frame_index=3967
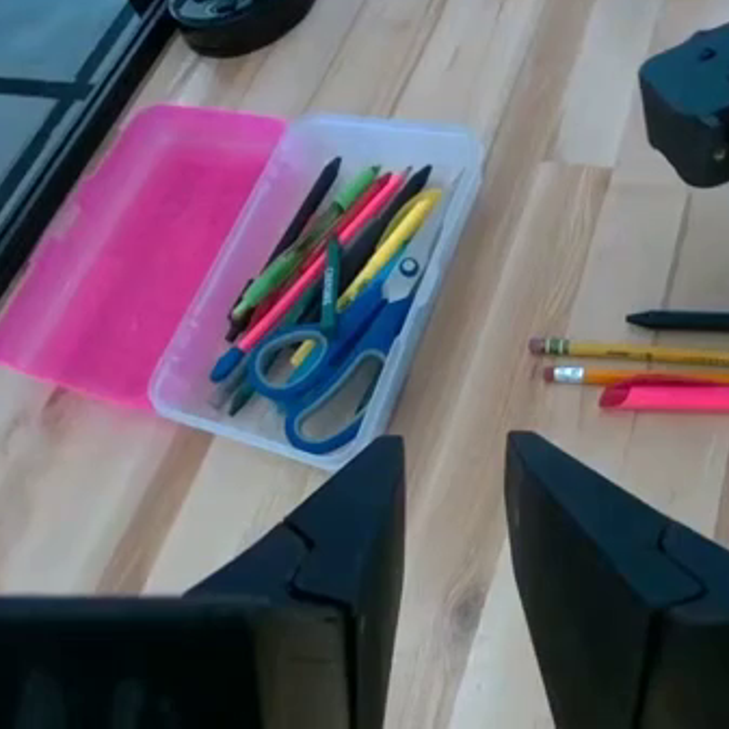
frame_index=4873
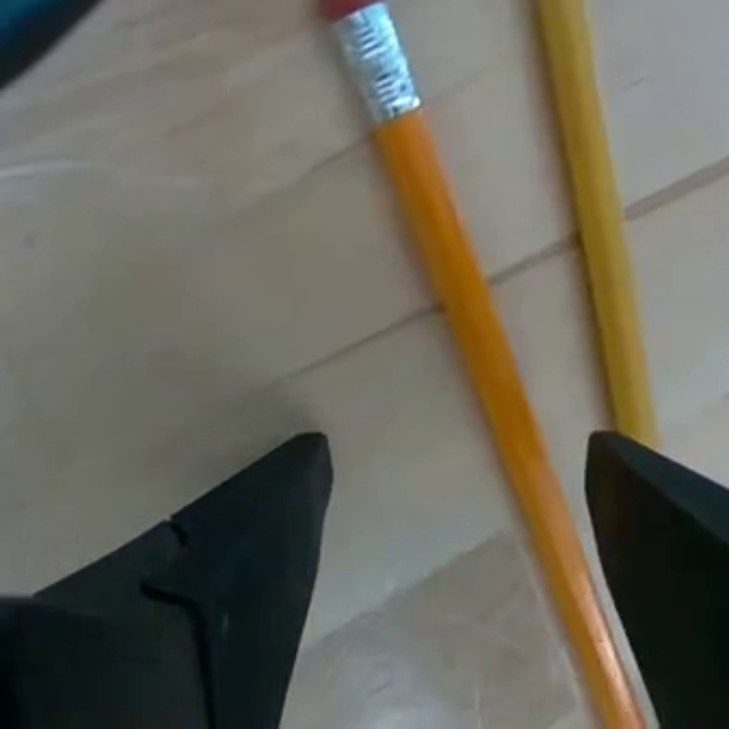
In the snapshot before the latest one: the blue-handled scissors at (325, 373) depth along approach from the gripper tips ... 0.254m.
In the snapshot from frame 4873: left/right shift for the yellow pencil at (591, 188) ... 0.020m to the right.
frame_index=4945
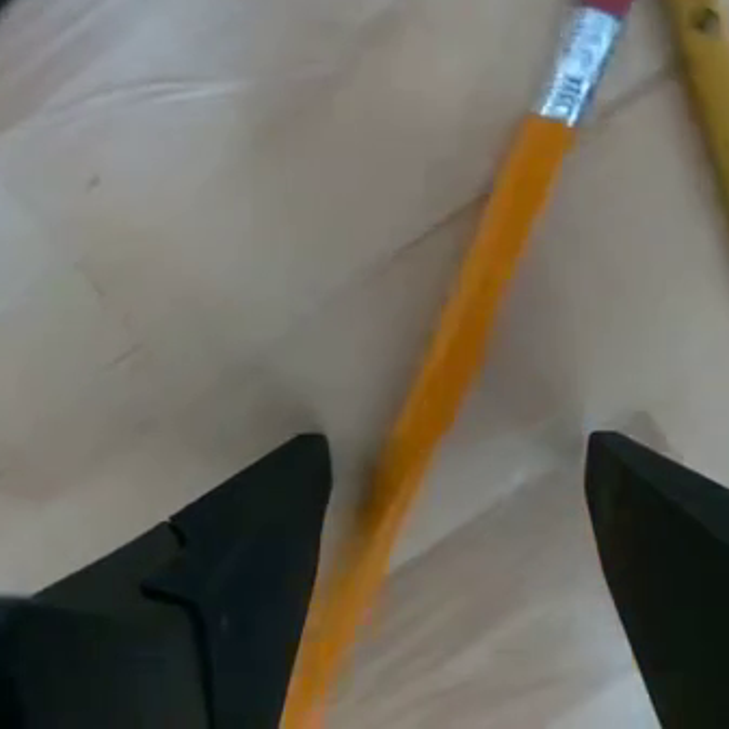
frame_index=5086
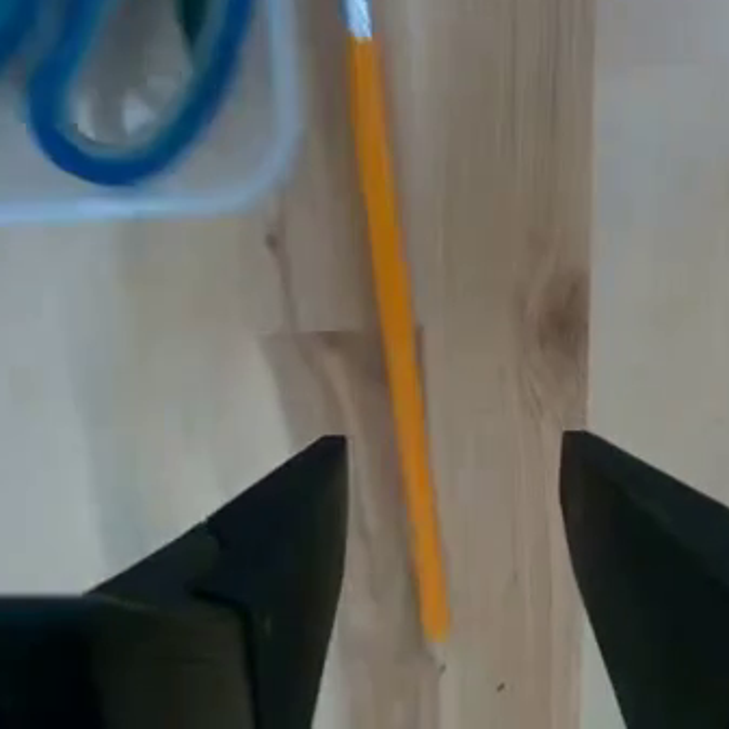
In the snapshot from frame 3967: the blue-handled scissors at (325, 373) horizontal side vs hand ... Left.
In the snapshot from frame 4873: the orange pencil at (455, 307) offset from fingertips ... 0.001m to the left, then 0.026m up, then 0.000m forward.
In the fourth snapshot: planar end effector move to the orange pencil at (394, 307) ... 0.010m to the left, then 0.004m up.
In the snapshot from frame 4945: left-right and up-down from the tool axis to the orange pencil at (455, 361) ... 0.002m to the left, then 0.020m up.
